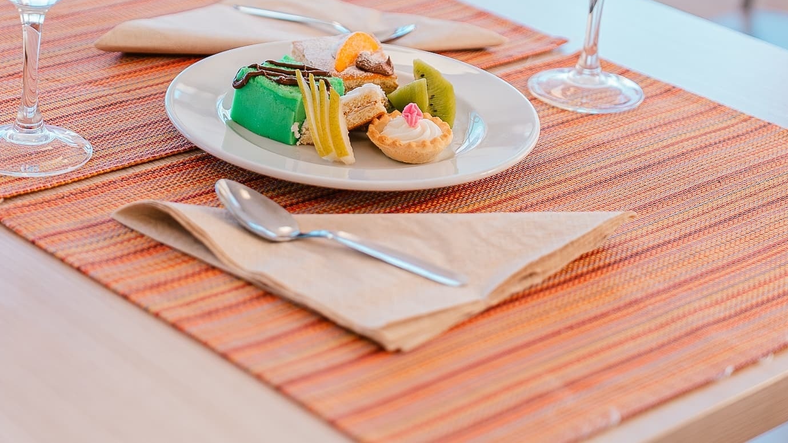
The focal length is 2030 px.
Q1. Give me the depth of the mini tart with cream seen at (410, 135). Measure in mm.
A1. Approx. 1057mm

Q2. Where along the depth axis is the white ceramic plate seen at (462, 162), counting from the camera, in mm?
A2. Approx. 1058mm

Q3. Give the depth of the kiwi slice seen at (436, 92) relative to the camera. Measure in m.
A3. Approx. 1.104m

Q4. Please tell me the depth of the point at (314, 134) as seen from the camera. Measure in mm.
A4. Approx. 1051mm

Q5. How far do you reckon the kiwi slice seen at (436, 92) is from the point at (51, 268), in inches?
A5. Approx. 9.9in

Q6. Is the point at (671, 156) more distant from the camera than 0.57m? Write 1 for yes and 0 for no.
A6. 1

